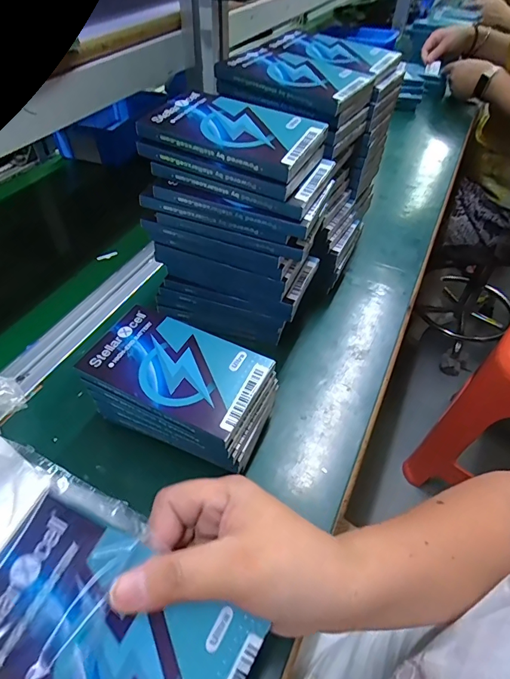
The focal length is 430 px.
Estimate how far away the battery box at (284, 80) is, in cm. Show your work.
Endpoints: (219, 61), (366, 103)
Actual size ≈ 14.4 cm
Apparent size = √((366 - 219)² + (103 - 61)²) = 153 px
Distance = focal length · actual size / apparent size = 430 · 14.4 / 153 = 40.5 cm
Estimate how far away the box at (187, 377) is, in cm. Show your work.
Endpoints: (107, 331), (250, 410)
Actual size ≈ 12.5 cm
Apparent size = √((250 - 107)² + (410 - 331)²) = 163 px
Distance = focal length · actual size / apparent size = 430 · 12.5 / 163 = 33.0 cm
